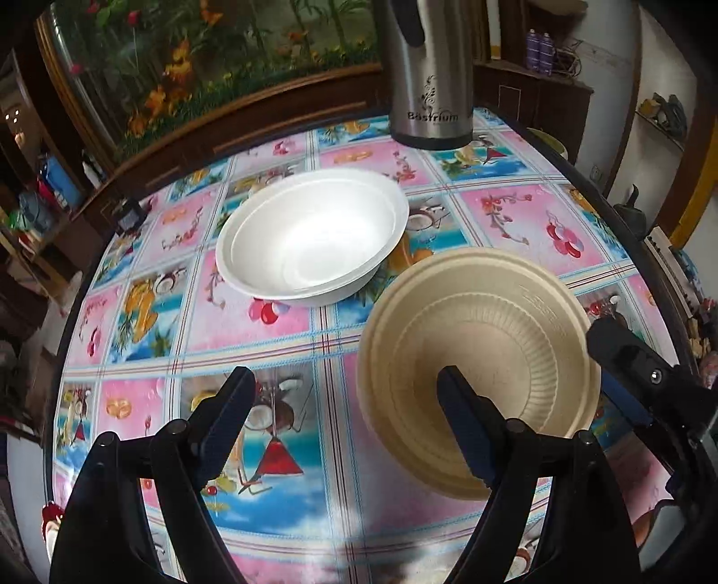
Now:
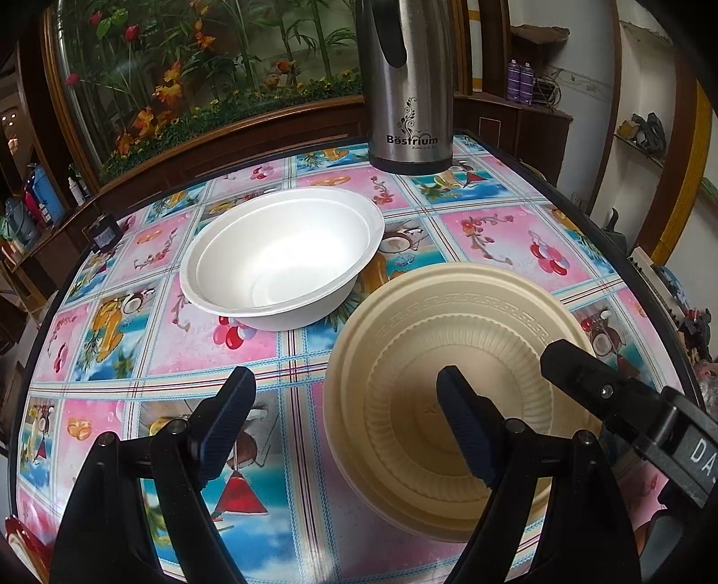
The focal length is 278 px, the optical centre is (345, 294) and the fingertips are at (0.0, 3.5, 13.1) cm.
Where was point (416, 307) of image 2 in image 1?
[437, 287]
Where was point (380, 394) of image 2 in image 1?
[406, 366]
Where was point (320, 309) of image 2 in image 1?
[349, 288]
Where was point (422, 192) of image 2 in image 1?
[443, 168]
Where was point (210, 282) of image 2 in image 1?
[243, 263]
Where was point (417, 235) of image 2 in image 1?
[438, 212]
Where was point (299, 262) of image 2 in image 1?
[326, 241]
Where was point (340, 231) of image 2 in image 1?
[365, 212]
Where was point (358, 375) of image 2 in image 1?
[387, 349]
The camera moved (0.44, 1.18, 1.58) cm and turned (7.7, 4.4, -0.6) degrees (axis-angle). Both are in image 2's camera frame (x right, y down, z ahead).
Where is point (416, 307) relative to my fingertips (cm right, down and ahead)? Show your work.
In image 1: (437, 287)
Lens distortion: small
Corrected for the turn = (437, 287) rotated by (-7.7, -4.4, 0.6) degrees = (414, 325)
Parallax in y = 325 − 307 = 18 px
Pixels from centre = 325 − 294 = 31 px
Depth = (focal length × move down − pixels from centre × move ahead) / parallax = (278 × 1.18 − 31 × 1.58) / 18 = (328.04 − 48.98) / 18 = 279.06 / 18 = 15.5 cm
Right of the camera = (x − centre x) × depth / focal length = (416 − 345) × 15.5 / 278 = 4.0 cm
Down from the camera = (y − centre y) × depth / focal length = (307 − 294) × 15.5 / 278 = 0.7 cm
From the fingertips = (right, down, depth) − fingertips = (4.0, 0.7, 15.5) − (0.0, 3.5, 13.1) = (4.0, -2.8, 2.4) cm
Between the fingers? no
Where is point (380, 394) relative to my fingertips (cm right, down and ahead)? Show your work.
In image 1: (406, 366)
Lens distortion: too large to triangulate
Depth by eye ≈ 14.9 cm
Right of the camera ≈ 2.0 cm
Down from the camera ≈ 5.7 cm
From the fingertips = (right, down, depth) − fingertips = (2.0, 5.7, 14.9) − (0.0, 3.5, 13.1) = (2.0, 2.2, 1.8) cm
Between the fingers? no
